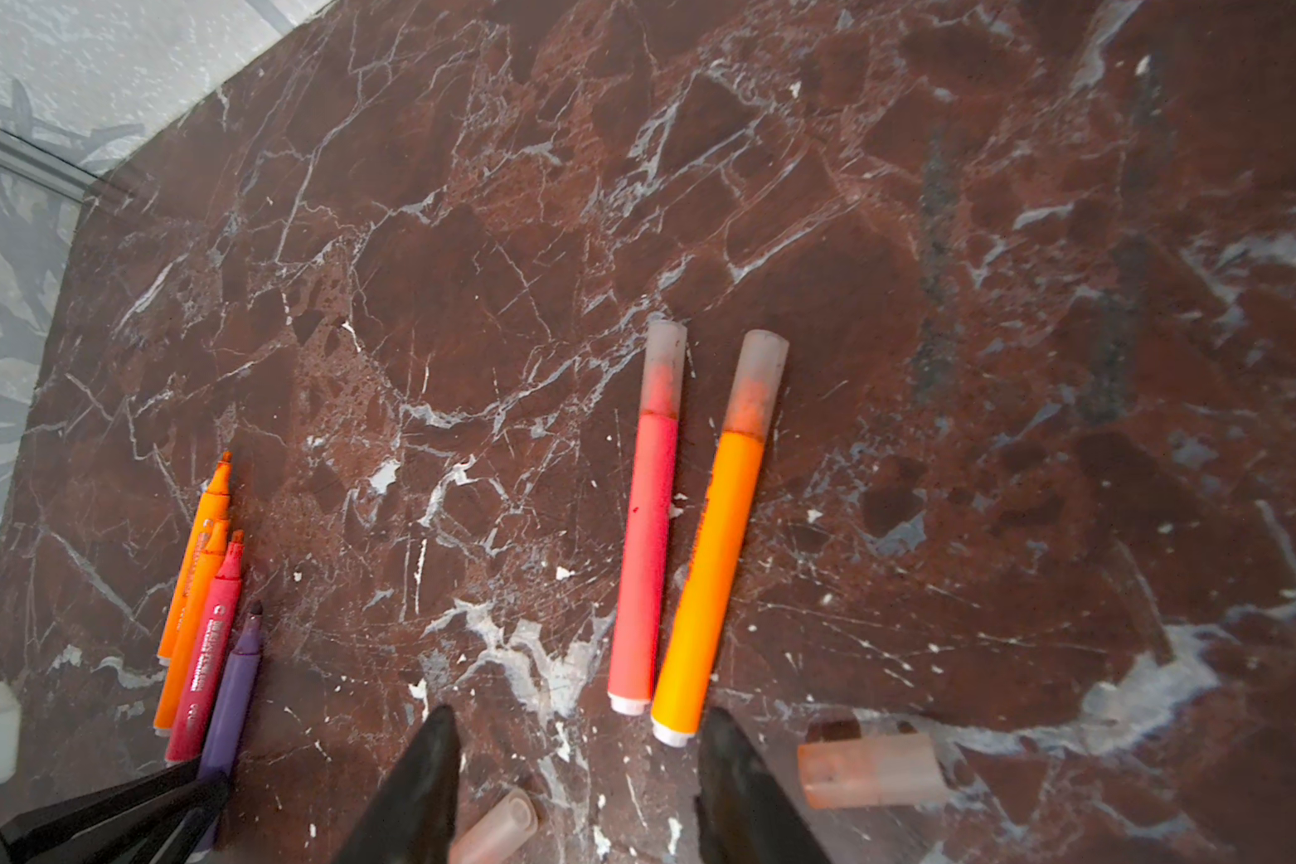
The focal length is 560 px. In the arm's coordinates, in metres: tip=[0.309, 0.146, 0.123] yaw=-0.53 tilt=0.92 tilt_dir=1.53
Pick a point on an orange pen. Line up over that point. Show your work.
Orange pen: pixel (716, 565)
Where the gripper would land: (745, 666)
Gap right in the picture ≈ -0.002 m
Gap up in the picture ≈ 0.030 m
Picture right, in the arm's axes = (cos(yaw), sin(yaw)) = (cos(-0.53), sin(-0.53)) = (0.863, -0.506)
Picture up, in the arm's axes = (-sin(yaw), cos(yaw)) = (0.506, 0.863)
Move = gap right * picture right + gap up * picture up = -0.002 * (0.863, -0.506) + 0.030 * (0.506, 0.863) = (0.013, 0.027) m
Target = tip + move = (0.309, 0.146) + (0.013, 0.027) = (0.322, 0.173) m
Distance to move = sqrt(0.013^2 + 0.027^2) = 0.030 m
Lined up already (within 0.02 m)? 0.030 >= 0.02, so no
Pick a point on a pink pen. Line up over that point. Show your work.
Pink pen: pixel (643, 546)
Where the gripper would land: (745, 666)
Gap right in the picture ≈ -0.029 m
Gap up in the picture ≈ 0.038 m
Picture right, in the arm's axes = (cos(yaw), sin(yaw)) = (cos(-0.53), sin(-0.53)) = (0.863, -0.506)
Picture up, in the arm's axes = (-sin(yaw), cos(yaw)) = (0.506, 0.863)
Move = gap right * picture right + gap up * picture up = -0.029 * (0.863, -0.506) + 0.038 * (0.506, 0.863) = (-0.006, 0.047) m
Target = tip + move = (0.309, 0.146) + (-0.006, 0.047) = (0.303, 0.193) m
Distance to move = sqrt((-0.006)^2 + 0.047^2) = 0.047 m
Lined up already (within 0.02 m)? 0.047 >= 0.02, so no
